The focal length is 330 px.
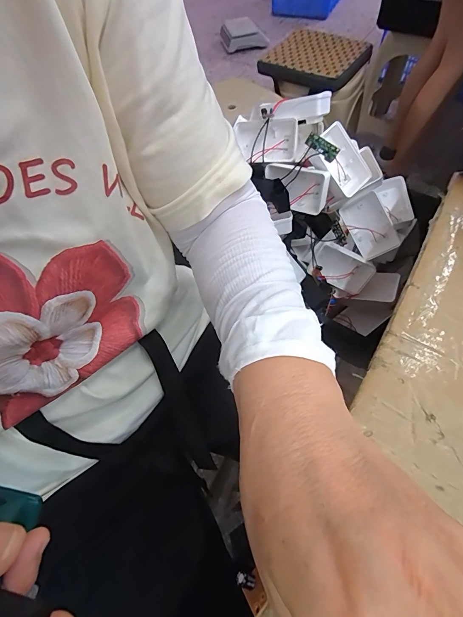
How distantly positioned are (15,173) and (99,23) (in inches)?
3.41

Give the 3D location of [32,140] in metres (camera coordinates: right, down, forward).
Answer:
(-0.103, -0.087, 0.169)

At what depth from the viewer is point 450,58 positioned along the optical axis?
39.41 inches

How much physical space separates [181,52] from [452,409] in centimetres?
26.8

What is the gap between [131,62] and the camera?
180 mm

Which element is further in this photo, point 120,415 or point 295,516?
point 120,415

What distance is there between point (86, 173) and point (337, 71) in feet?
3.758

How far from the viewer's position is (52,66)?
15.8cm

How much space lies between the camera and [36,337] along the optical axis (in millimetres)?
210

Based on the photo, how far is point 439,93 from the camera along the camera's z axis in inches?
41.43

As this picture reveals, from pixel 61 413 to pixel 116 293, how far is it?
11.5cm

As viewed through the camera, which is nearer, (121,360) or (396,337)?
(396,337)

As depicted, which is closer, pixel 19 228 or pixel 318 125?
pixel 19 228

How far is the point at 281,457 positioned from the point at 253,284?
0.107 metres

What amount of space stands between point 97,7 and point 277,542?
24.7 cm

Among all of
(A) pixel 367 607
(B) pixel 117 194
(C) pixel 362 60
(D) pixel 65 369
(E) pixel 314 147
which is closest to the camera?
(A) pixel 367 607

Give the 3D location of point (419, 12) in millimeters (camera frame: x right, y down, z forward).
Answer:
(654, -1028, 1139)

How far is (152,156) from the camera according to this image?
21.6cm

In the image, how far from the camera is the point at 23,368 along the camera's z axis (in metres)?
0.219

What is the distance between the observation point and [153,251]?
0.877 feet

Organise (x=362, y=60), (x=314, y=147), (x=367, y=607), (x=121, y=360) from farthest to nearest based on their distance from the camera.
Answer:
(x=362, y=60) → (x=314, y=147) → (x=121, y=360) → (x=367, y=607)

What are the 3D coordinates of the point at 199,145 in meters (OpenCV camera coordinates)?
(-0.022, -0.110, 0.221)

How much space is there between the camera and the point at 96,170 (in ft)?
0.612
